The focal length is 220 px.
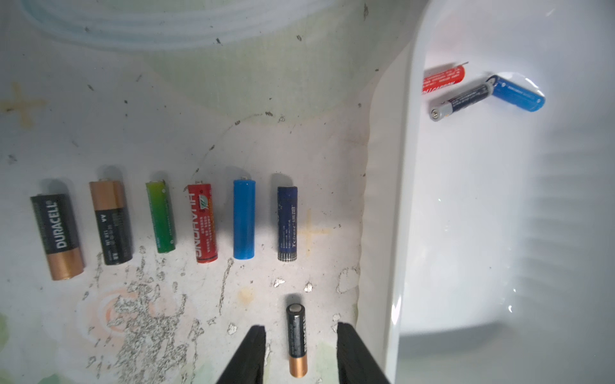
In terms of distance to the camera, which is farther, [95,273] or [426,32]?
[95,273]

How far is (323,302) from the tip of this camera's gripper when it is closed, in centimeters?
7.5

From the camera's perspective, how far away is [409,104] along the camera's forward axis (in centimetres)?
8.7

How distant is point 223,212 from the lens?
0.482 feet

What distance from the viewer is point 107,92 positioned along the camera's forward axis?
0.424 feet

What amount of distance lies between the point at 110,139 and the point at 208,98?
0.064 m

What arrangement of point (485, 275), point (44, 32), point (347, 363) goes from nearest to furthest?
point (347, 363) < point (44, 32) < point (485, 275)

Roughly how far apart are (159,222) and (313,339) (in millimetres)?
136

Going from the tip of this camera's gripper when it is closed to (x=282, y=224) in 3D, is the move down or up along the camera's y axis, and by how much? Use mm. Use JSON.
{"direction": "up", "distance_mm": 37}

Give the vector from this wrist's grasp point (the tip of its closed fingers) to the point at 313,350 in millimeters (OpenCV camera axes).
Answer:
(10, 58, 74)

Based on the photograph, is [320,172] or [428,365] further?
[428,365]

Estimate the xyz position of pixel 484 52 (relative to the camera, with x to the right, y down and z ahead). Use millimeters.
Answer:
(126, -97, 148)

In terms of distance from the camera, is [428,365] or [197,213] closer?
[197,213]

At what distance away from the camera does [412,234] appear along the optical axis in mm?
160

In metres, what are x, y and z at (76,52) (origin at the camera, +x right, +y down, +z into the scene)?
(-0.130, -0.082, 0.124)

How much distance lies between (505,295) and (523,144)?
4.55 inches

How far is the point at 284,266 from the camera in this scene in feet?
0.517

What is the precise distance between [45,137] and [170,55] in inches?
3.43

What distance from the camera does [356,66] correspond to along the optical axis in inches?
5.66

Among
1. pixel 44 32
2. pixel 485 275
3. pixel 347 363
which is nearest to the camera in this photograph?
pixel 347 363

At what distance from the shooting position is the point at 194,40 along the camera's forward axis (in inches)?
5.14

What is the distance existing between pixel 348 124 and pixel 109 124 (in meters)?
0.151

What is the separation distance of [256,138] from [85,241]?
12.7 centimetres

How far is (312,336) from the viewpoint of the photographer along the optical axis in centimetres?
16.8

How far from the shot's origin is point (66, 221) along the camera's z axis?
0.130 meters

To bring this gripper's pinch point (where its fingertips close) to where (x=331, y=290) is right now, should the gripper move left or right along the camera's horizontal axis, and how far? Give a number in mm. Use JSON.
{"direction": "right", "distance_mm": 23}

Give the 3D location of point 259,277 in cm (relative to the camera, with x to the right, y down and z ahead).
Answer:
(-3.1, 5.1, 15.6)
